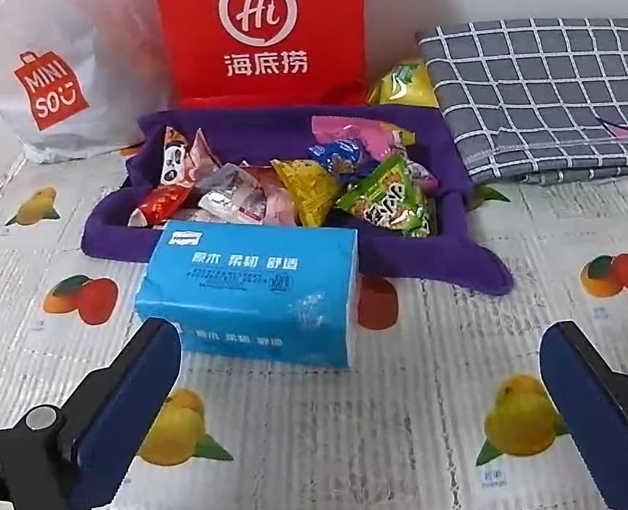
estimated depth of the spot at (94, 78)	447 millimetres
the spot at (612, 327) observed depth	311 millimetres
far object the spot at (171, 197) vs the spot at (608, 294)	the spot at (171, 197)
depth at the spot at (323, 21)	429 millimetres
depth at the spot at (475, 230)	398 millimetres
